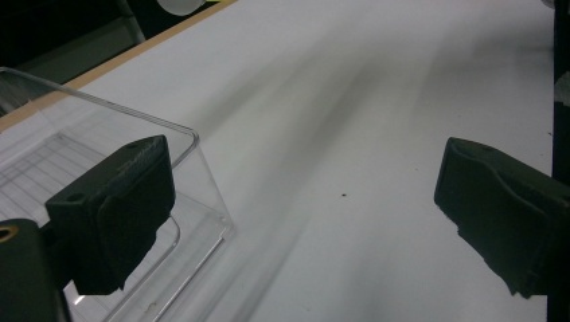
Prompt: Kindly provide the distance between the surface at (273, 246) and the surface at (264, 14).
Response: 45.3 cm

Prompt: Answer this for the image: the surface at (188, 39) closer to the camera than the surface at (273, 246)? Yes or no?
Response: No

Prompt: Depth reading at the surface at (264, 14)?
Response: 50.9 cm

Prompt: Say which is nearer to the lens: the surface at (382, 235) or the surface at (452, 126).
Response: The surface at (382, 235)

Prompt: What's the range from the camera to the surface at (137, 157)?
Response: 7.8 cm

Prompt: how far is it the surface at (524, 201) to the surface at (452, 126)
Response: 19.3 cm

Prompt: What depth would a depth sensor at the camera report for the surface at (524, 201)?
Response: 6.4 cm

